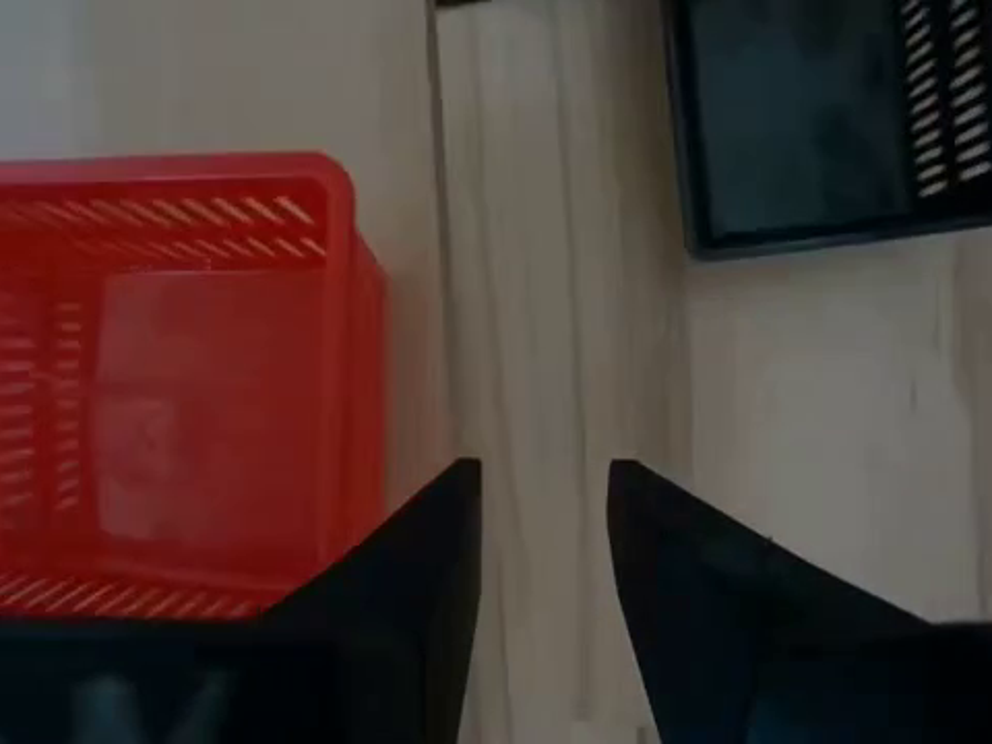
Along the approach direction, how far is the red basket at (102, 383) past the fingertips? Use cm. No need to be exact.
20
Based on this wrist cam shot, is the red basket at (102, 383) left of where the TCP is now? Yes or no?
Yes
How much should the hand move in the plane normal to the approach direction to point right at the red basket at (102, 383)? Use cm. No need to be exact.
left 20; down 6
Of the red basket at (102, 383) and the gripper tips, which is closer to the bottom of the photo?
The gripper tips
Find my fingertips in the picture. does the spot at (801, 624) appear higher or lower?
Lower
